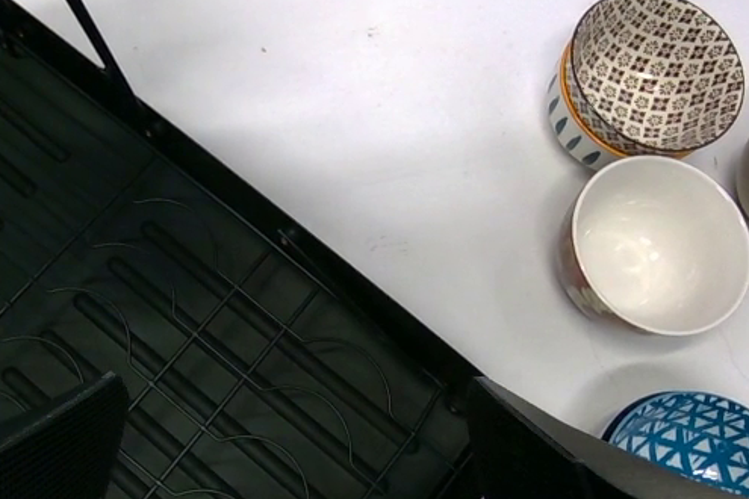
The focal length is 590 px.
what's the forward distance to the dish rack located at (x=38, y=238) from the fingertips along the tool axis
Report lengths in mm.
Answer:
187 mm
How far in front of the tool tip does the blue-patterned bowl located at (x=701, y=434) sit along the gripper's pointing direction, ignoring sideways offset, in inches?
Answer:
3.7 in
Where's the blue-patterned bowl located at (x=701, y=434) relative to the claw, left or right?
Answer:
right
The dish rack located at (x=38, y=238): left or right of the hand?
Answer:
left
